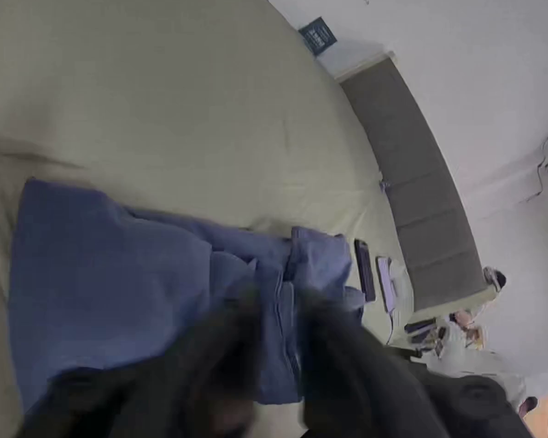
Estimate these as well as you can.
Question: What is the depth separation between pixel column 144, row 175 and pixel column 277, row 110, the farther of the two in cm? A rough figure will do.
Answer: 25

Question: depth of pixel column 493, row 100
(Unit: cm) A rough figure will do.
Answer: 154

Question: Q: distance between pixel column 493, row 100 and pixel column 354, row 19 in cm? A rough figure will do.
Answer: 167

